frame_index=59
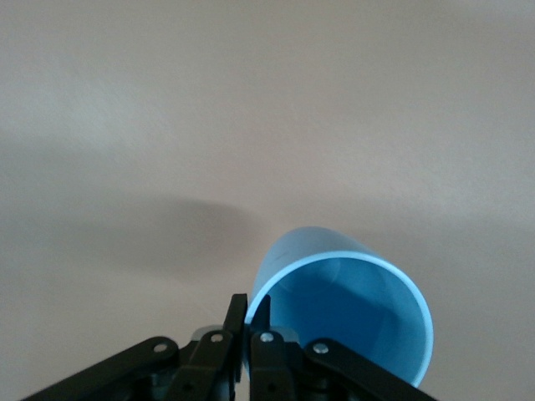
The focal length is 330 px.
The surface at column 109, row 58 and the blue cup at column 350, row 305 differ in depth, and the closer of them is the blue cup at column 350, row 305.
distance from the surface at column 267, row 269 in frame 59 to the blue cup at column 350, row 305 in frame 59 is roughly 7.7 cm
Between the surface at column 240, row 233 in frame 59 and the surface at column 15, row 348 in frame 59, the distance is 25.4 cm.
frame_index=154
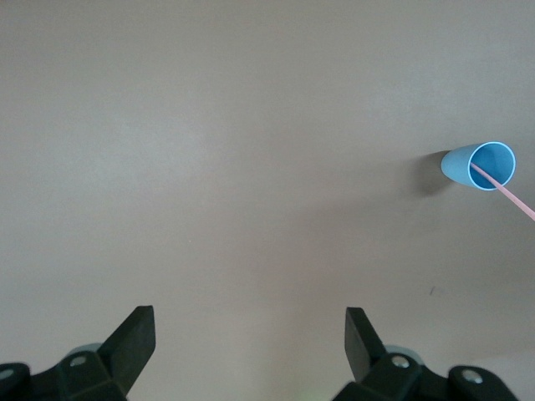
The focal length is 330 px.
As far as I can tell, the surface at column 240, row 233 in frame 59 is 32.3 cm from the camera.
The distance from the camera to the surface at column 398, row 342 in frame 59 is 15.3 cm.
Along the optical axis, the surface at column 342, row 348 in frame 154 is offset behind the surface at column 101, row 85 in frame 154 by 9.3 cm.
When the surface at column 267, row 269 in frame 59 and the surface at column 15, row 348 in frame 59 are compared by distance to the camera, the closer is the surface at column 267, row 269 in frame 59.
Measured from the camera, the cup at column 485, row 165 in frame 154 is 57.1 cm away.
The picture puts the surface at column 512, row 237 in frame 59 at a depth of 34.2 cm.
